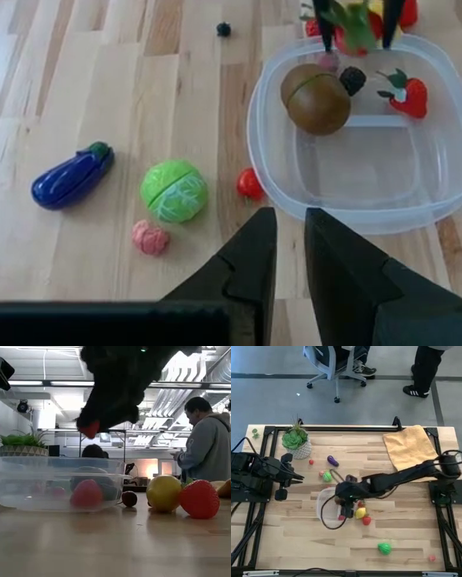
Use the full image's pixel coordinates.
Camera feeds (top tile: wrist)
[request] Identify the one closer to the camera: the spot at x=82, y=46 or the small dark berry seen at x=352, y=80.
[reply] The small dark berry seen at x=352, y=80.
[request] The spot at x=100, y=40 vs the spot at x=259, y=279, which is nearer the lens?
[reply] The spot at x=259, y=279.
[request] How far does the camera sit from the spot at x=348, y=342 in cm?
[reply] 7.2 centimeters.
[request] Depth reading at the spot at x=289, y=196 in cm?
[reply] 31.6 centimeters.
[request] Quick sanity check: the spot at x=308, y=344 more than 58 centimeters out from the camera?
[reply] No.
